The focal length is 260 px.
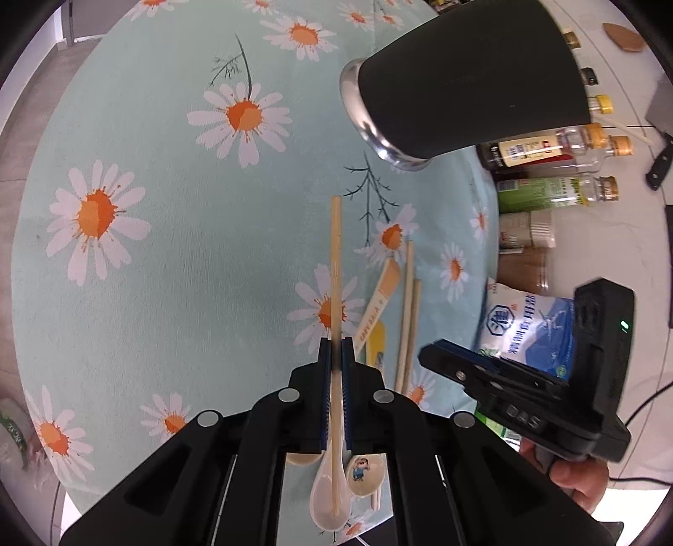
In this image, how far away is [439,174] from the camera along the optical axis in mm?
233

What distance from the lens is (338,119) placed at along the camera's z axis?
16.1cm

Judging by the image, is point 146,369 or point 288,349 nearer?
point 146,369

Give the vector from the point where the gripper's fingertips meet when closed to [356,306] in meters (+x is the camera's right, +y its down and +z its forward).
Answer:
(0.012, -0.018, 0.044)

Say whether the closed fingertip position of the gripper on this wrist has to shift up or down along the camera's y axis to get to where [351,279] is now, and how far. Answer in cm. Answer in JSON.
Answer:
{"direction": "up", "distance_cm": 3.6}

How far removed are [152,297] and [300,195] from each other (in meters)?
0.100

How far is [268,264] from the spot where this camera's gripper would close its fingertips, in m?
0.058

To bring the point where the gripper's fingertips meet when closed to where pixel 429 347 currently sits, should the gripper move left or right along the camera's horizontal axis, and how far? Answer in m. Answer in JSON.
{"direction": "right", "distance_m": 0.067}

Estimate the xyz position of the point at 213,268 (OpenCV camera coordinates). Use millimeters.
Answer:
(-63, -6, 120)

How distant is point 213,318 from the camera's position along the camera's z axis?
121 mm

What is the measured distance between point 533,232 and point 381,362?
0.888 ft

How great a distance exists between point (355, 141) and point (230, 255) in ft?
0.395

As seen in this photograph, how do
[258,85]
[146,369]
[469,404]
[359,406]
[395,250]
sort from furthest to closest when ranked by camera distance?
[469,404] > [395,250] > [258,85] > [146,369] > [359,406]

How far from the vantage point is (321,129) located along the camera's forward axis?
0.153 meters

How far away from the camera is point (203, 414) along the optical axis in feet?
0.214

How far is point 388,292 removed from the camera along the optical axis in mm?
183

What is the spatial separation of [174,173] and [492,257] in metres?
0.359

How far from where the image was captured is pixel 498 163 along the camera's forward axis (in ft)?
0.935

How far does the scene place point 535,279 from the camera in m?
0.267

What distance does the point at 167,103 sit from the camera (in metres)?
0.094

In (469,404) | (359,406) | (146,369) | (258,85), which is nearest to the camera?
(359,406)

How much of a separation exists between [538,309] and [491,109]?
0.258m

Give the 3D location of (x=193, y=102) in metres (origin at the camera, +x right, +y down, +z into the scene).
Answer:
(-0.082, -0.101, 0.103)

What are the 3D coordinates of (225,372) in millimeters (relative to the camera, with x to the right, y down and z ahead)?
(-60, 49, 124)

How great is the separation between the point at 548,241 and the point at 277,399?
14.02 inches

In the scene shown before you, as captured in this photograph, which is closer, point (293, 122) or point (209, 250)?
point (209, 250)

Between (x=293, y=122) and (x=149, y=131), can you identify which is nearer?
(x=149, y=131)
